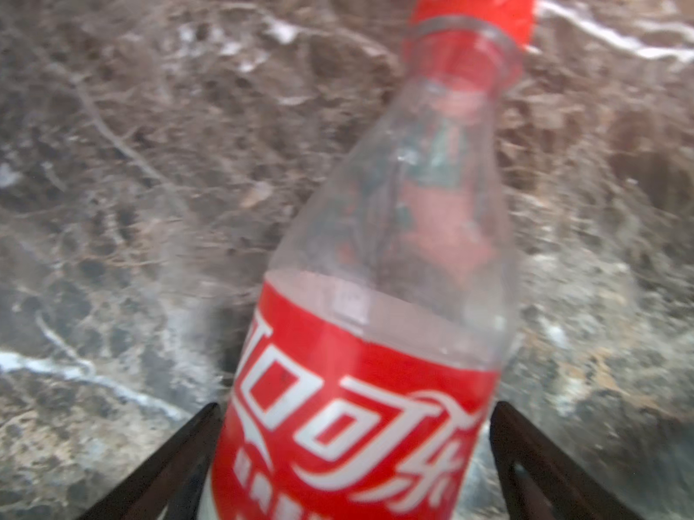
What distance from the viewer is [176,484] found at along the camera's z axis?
0.240 ft

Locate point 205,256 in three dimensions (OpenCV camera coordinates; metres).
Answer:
(-0.051, -0.002, 0.108)

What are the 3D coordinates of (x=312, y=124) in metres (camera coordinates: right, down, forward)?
(-0.013, -0.047, 0.106)

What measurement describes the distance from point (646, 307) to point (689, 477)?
7.5 centimetres

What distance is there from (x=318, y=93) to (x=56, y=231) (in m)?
0.10

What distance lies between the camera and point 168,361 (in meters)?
0.11

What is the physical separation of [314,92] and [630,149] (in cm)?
12.7

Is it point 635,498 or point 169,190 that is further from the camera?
point 635,498

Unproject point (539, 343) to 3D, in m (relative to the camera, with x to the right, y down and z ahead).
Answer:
(0.078, 0.031, 0.118)

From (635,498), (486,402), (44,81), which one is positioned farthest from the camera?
(635,498)

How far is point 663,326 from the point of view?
120mm

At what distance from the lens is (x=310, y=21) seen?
0.337ft

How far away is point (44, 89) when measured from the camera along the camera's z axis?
10.0 cm

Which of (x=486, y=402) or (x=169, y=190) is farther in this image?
(x=169, y=190)

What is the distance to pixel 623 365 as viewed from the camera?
0.12 meters

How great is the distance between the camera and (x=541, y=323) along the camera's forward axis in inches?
4.60

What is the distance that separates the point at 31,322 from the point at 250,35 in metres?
0.12

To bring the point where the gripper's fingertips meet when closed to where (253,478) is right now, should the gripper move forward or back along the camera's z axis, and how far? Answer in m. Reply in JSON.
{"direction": "back", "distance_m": 0.028}

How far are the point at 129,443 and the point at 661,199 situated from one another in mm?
226

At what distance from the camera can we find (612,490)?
12.5cm

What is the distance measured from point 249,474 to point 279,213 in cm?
7.3

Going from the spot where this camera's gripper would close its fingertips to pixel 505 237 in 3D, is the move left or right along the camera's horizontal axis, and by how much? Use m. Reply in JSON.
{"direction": "right", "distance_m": 0.060}

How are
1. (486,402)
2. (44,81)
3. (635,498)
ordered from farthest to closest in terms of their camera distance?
(635,498) → (44,81) → (486,402)

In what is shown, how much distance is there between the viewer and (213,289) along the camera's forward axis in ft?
0.36

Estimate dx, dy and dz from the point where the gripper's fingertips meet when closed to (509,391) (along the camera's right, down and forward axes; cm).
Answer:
(6.5, 0.2, 2.3)

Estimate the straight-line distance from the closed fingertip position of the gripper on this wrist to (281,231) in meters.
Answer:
0.07
